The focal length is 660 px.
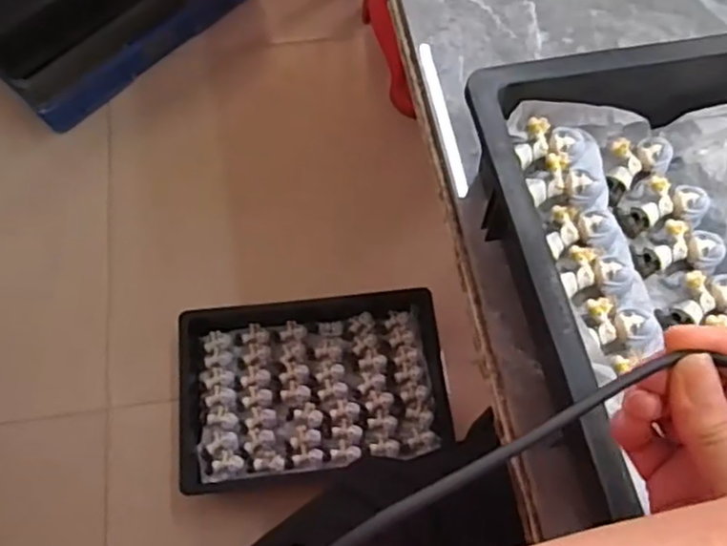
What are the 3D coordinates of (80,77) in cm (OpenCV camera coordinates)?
(-64.0, -44.1, 150.2)

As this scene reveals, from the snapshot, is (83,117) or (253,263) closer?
(253,263)

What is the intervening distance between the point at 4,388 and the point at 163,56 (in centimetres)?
86.0

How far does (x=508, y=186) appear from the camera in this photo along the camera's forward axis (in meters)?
0.401

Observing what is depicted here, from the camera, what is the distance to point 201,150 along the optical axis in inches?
58.93

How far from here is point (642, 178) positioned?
0.491 m

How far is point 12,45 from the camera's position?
4.435 ft

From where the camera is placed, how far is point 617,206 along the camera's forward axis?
0.493 metres

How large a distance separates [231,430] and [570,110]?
0.879 m

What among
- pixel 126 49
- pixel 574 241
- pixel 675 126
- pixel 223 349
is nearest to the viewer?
pixel 574 241

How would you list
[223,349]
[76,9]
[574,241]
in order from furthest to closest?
1. [76,9]
2. [223,349]
3. [574,241]

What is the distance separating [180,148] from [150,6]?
31.9 centimetres

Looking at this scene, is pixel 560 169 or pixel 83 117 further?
pixel 83 117

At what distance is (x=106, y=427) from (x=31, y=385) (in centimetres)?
41.8

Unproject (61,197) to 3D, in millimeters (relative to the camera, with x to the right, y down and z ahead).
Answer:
(-711, -179, 1562)

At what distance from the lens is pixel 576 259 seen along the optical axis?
1.403 feet

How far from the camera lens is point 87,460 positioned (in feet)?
4.154

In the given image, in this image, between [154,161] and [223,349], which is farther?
[154,161]

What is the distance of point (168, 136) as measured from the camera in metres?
1.512

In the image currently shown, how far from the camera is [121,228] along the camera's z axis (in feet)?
4.728

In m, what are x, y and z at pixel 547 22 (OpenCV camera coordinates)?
(0.157, -0.214, 0.566)

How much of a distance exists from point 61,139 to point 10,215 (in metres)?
0.211

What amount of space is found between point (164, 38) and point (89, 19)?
186mm
